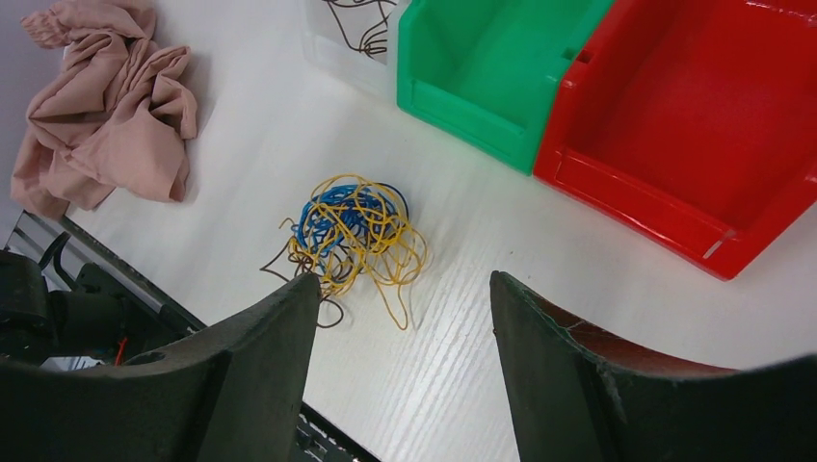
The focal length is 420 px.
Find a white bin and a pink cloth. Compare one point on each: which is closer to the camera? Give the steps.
White bin: at (350, 26), depth: about 40.7 cm
Pink cloth: at (97, 143), depth: about 46.7 cm
Depths: 40.7 < 46.7
Closer to the camera: white bin
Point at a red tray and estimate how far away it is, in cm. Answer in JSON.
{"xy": [679, 143], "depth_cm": 25.9}
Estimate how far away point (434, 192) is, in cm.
32.6
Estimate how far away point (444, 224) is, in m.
0.316
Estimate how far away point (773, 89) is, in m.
0.245
